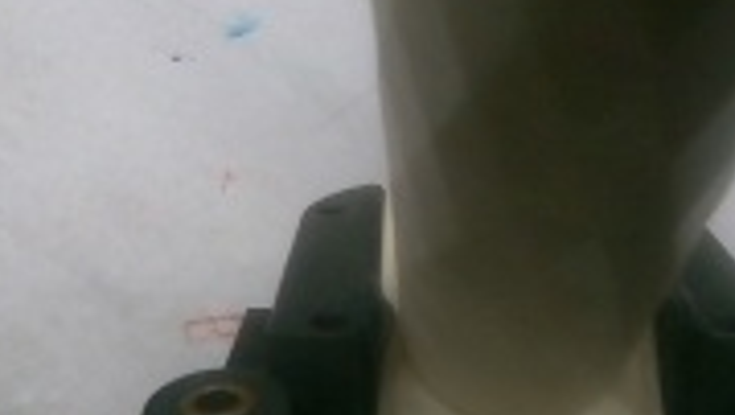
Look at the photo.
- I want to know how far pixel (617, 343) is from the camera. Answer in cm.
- 7.9 cm
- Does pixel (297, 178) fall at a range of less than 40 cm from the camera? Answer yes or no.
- yes
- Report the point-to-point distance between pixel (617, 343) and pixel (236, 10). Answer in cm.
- 22.3 cm
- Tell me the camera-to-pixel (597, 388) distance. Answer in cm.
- 8.2 cm
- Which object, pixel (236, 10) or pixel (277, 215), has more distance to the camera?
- pixel (236, 10)
